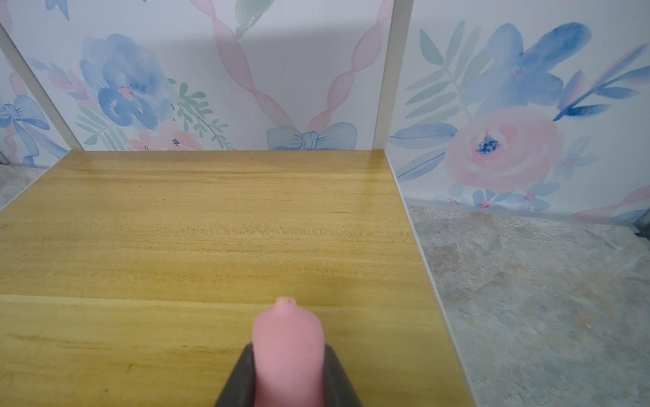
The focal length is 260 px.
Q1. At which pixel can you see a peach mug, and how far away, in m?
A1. No peach mug in this image.

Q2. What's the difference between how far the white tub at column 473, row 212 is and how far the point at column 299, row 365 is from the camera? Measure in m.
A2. Not visible.

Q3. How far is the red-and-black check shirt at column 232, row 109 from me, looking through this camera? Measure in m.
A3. Red-and-black check shirt not visible.

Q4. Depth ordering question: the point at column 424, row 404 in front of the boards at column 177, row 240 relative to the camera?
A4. Yes.

